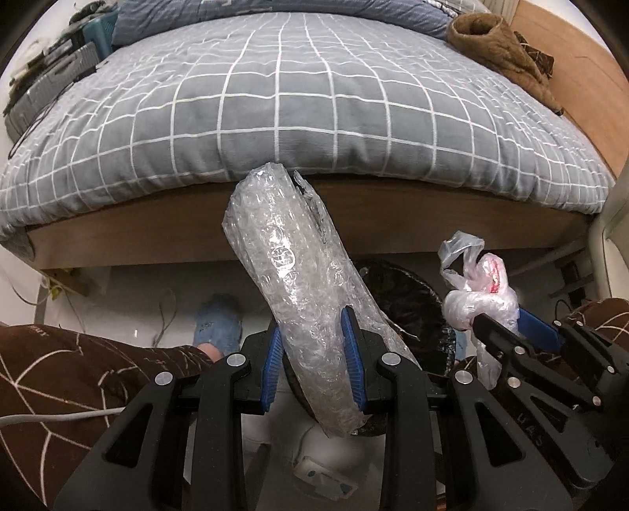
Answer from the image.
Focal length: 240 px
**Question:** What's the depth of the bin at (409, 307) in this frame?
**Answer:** 41.7 centimeters.

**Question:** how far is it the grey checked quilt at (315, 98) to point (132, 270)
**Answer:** About 76.0 centimeters apart.

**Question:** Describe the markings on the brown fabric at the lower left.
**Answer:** The brown fabric has thin, pale lines running across it.

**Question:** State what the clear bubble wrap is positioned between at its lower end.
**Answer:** The lower end of the bubble wrap is between the gripper's two blue-padded jaws.

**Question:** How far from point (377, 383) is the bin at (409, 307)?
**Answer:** 38.6 centimeters or so.

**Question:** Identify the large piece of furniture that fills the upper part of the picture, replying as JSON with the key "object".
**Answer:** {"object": "bed"}

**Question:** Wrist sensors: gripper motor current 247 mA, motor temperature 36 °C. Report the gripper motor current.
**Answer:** 247 mA

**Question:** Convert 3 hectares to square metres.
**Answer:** 3 hectares is 30,000 square metres.

